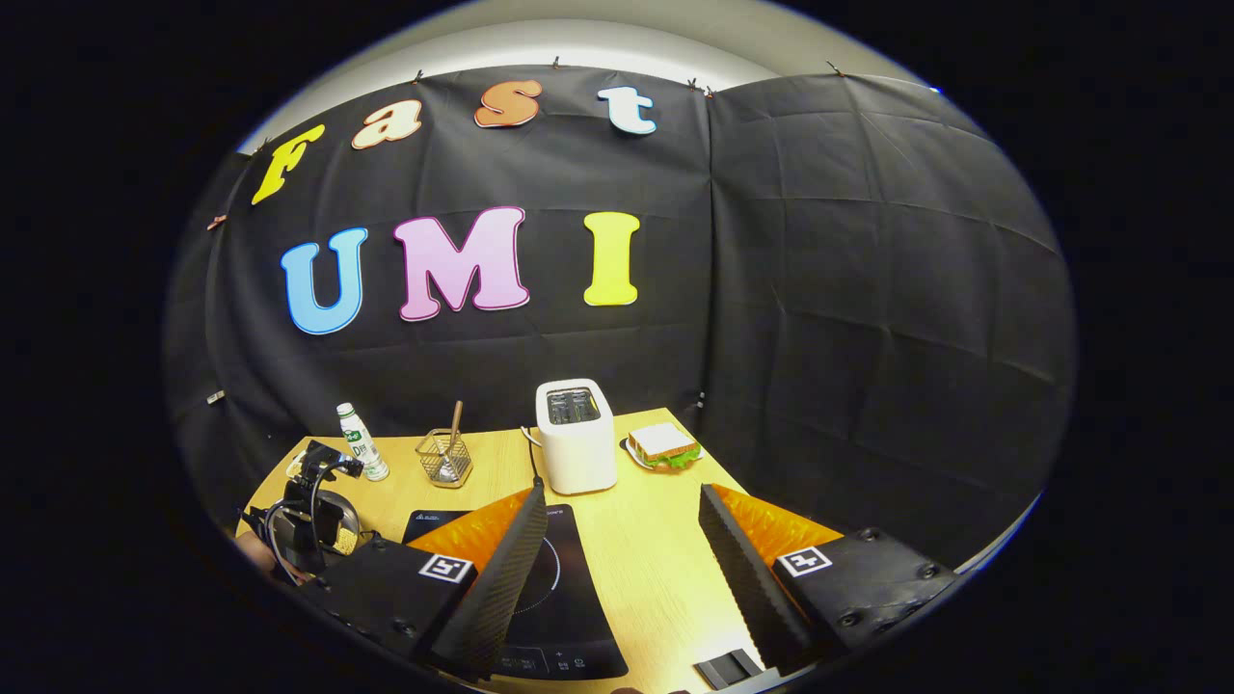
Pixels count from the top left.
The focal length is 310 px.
Operator: Teleop here, how wide is the white toaster so I can set the jaws? Answer in a sentence.
Robot: The width of the white toaster is 4.8 inches.
Operator: Tell me the distance from the camera to the white toaster. Answer in a sentence.
Robot: The depth of the white toaster is 22.2 inches.
